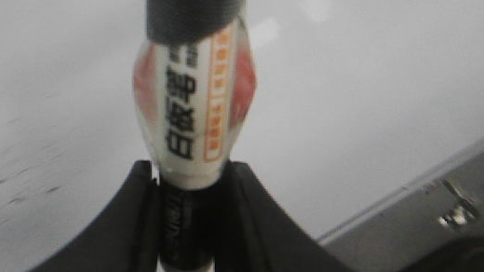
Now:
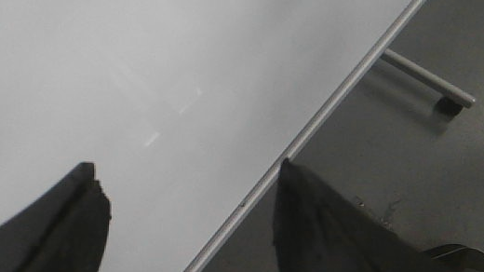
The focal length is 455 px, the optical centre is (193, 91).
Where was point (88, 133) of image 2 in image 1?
[309, 88]
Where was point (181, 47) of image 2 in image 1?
[448, 10]
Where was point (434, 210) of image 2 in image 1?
out of view
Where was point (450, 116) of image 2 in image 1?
out of view
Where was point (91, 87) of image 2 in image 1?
[335, 37]
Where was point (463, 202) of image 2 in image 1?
out of view
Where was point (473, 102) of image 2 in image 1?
out of view
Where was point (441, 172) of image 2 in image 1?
out of view
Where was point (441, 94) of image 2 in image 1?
out of view
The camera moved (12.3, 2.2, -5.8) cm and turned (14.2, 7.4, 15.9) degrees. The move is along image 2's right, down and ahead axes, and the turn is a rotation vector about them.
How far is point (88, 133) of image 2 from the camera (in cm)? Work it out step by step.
Match in image 1: (309, 88)
Lens distortion: small
Corrected for the turn = (309, 88) rotated by (-14.2, -7.4, -15.9) degrees = (261, 176)
Shift in x = 261 - 88 = 173 px
Pixels from centre = 261 - 193 = 68 px
Depth = (focal length * move right - pixels from centre * move ahead) / shift = (455 * 12.3 - 68 * (-5.8)) / 173 = (5596.5 - (-394.4)) / 173 = 5990.9 / 173 = 34.6 cm
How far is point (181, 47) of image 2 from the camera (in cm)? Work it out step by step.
Match in image 1: (448, 10)
Lens distortion: small
Corrected for the turn = (448, 10) rotated by (-14.2, -7.4, -15.9) degrees = (356, 70)
Shift in x = 356 - 181 = 175 px
Pixels from centre = 356 - 193 = 163 px
Depth = (focal length * move right - pixels from centre * move ahead) / shift = (455 * 12.3 - 163 * (-5.8)) / 175 = (5596.5 - (-945.4)) / 175 = 6541.9 / 175 = 37.4 cm
